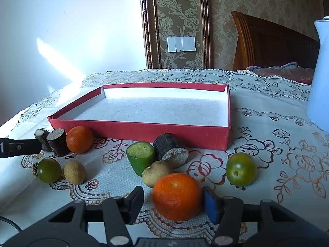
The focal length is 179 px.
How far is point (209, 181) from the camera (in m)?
0.18
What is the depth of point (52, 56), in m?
0.72
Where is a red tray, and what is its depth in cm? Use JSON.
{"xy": [139, 132], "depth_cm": 24.0}
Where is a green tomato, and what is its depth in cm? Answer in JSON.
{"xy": [240, 172], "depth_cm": 15.7}
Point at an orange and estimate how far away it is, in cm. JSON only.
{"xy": [177, 197], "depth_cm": 13.4}
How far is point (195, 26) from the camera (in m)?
0.86
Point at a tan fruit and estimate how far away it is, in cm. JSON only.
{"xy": [74, 172], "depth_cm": 17.8}
